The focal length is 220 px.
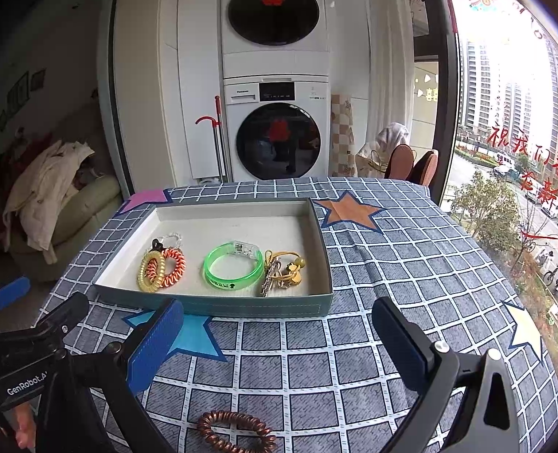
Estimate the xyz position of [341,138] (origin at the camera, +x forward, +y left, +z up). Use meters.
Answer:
(1.325, -0.399, 0.564)

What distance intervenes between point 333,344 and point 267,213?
25.1cm

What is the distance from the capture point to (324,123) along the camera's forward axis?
1221mm

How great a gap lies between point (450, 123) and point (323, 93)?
726 millimetres

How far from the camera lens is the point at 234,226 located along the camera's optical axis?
0.367m

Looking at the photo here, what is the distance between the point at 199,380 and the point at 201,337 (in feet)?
0.162

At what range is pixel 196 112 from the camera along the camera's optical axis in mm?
1140

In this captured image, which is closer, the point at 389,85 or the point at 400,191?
the point at 400,191

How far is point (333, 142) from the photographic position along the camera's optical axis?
4.375 feet

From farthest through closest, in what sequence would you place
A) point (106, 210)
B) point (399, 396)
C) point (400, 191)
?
point (106, 210) > point (400, 191) > point (399, 396)

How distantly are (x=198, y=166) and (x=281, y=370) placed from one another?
4.464 ft

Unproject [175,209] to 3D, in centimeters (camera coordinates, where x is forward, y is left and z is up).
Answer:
(38.5, 19.1, 3.2)

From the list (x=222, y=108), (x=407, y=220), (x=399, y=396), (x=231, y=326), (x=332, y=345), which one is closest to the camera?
(x=399, y=396)

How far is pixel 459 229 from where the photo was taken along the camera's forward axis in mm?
339

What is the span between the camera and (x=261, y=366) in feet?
0.568

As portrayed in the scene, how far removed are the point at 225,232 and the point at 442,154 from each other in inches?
42.95

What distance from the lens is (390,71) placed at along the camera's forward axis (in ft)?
2.782

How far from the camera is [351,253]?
0.987 ft

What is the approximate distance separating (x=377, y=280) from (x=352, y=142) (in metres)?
1.302

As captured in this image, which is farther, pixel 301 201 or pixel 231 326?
pixel 301 201

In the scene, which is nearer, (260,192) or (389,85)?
(260,192)

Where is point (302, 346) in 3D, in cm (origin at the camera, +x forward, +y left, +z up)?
(18.8, -2.3, -11.3)

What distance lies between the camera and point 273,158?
1.303 m
